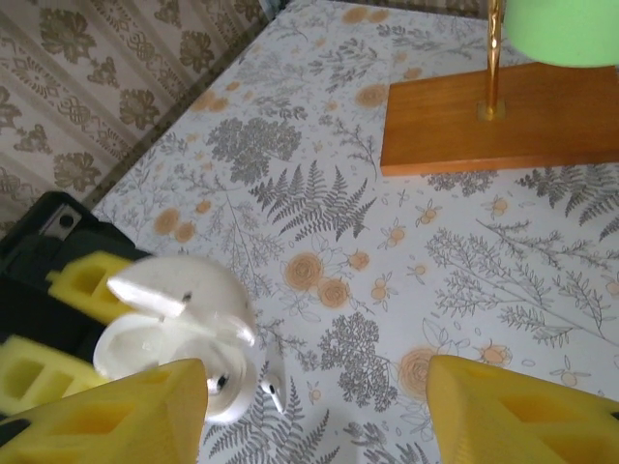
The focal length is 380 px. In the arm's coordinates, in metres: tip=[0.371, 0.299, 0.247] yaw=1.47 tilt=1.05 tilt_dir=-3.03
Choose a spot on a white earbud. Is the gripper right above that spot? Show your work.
White earbud: pixel (269, 384)
Where the gripper would land: (422, 438)
Offset right in the picture ≈ -0.122 m
Offset up in the picture ≈ 0.047 m
Picture right, in the arm's axes = (cos(yaw), sin(yaw)) = (cos(1.47), sin(1.47)) = (0.101, 0.995)
Picture up, in the arm's axes = (-sin(yaw), cos(yaw)) = (-0.995, 0.101)
Move = offset right × picture right + offset up × picture up = -0.122 × (0.101, 0.995) + 0.047 × (-0.995, 0.101) = (-0.059, -0.117) m
New position = tip + move = (0.371, 0.299) + (-0.059, -0.117) = (0.312, 0.182) m
Length of the move = √((-0.059)² + (-0.117)²) = 0.131 m
Lined up (within 0.02 m)? 0.131 ≥ 0.02, so no
